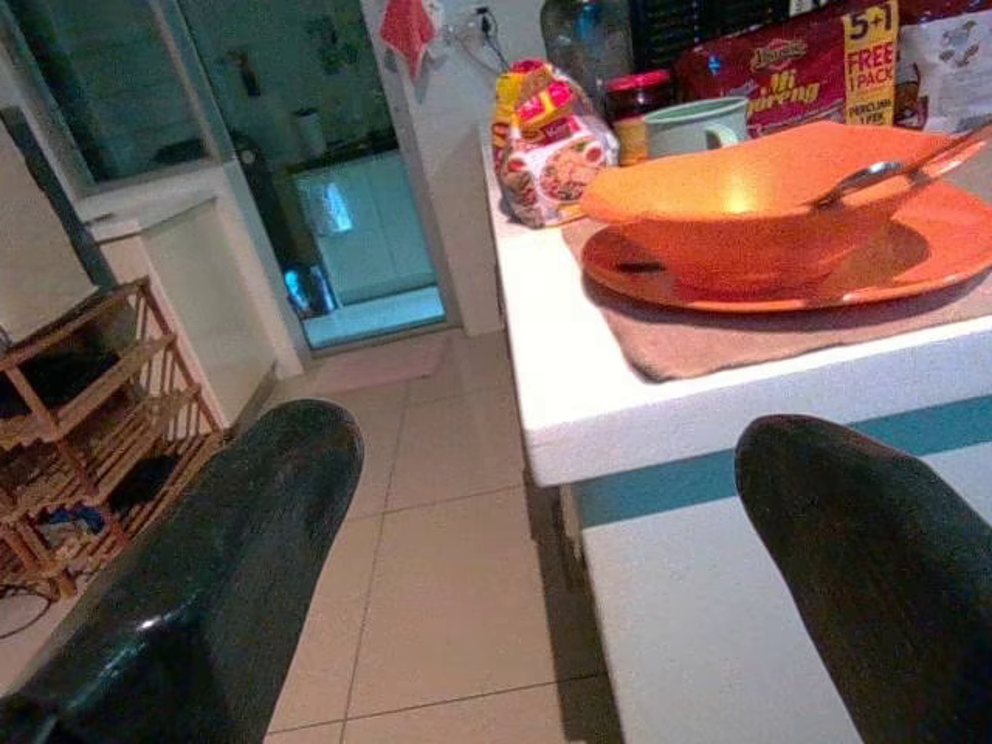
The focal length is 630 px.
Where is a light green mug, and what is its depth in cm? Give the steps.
Pixel: (696, 123)
Opposite edges: (645, 135), (745, 117)
Size in pixels = sqrt((745 - 645)^2 + (135 - 117)^2) = 102 px
Real size: about 7.5 cm
Depth = focal length * real size / size in pixels = 630 * 7.5 / 102 = 46.3 cm
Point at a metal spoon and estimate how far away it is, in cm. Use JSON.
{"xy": [884, 169], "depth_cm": 25.8}
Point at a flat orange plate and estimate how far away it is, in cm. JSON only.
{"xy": [915, 254], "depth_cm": 32.6}
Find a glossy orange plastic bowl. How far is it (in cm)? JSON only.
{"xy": [743, 196], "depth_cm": 40.5}
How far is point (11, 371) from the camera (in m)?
1.129
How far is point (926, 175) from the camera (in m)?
0.261
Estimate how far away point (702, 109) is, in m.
0.513
